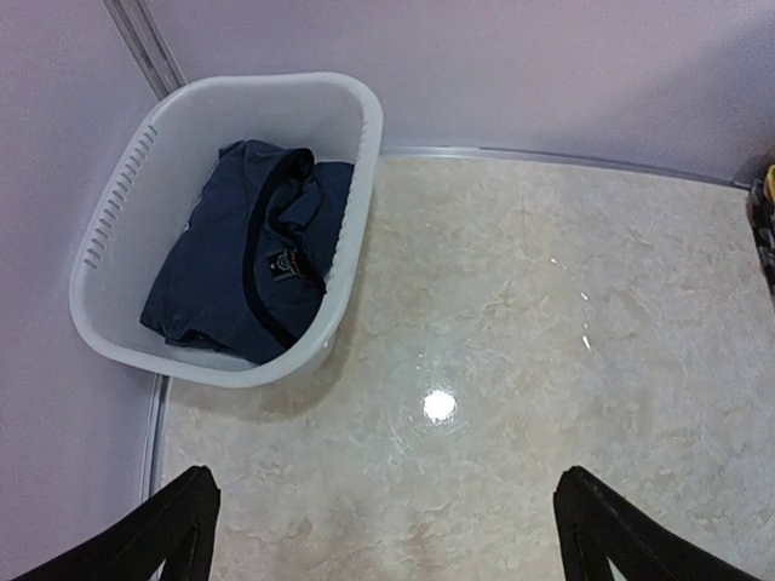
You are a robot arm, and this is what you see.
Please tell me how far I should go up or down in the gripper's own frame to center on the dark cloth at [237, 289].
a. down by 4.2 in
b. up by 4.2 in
a
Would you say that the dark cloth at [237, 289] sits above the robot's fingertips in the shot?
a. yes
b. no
a
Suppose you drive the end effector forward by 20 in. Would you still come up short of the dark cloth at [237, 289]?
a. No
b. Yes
a
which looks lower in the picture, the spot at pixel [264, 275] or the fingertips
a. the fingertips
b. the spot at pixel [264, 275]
a
